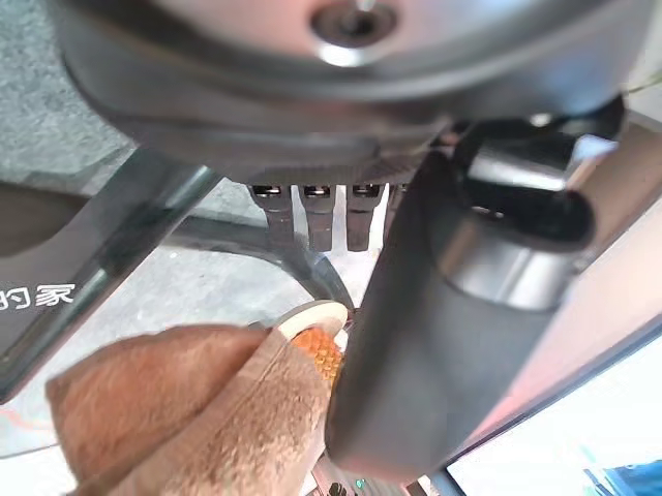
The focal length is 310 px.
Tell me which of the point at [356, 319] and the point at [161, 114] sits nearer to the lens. The point at [161, 114]
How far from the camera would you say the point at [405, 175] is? 78 millimeters
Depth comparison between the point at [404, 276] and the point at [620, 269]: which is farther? The point at [620, 269]
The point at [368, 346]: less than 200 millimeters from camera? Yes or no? Yes
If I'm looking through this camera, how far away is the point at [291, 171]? 90 millimeters
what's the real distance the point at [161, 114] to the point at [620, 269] 1395 millimeters
